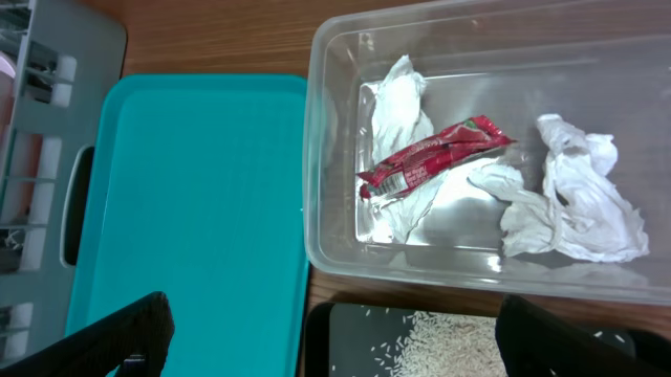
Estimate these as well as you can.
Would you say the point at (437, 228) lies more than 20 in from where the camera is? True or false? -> false
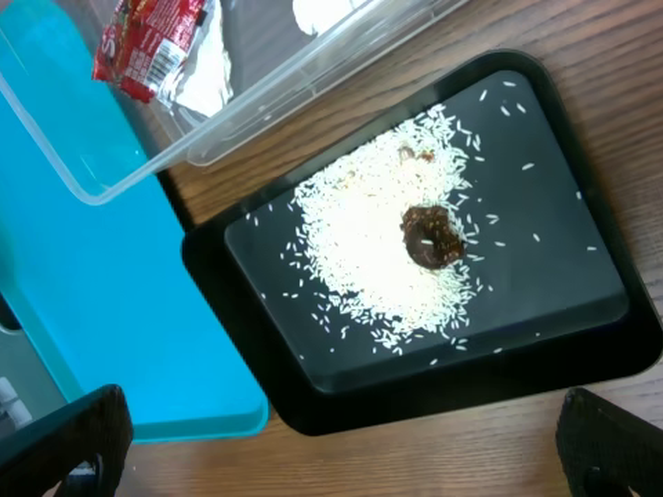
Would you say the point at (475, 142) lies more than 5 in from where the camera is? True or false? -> true
